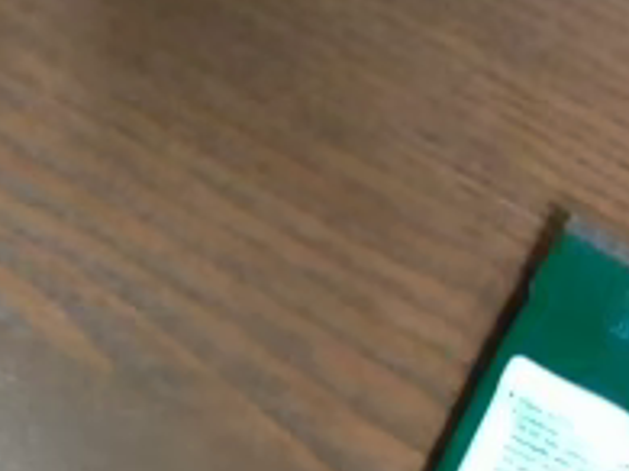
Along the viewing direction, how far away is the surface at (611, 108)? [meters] 0.365 m
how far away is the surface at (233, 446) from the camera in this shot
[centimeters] 32.7 cm
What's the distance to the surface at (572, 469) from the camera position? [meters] 0.342 m
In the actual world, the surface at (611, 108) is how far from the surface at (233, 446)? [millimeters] 160 mm
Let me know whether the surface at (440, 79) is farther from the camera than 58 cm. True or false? false
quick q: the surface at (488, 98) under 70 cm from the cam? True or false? true
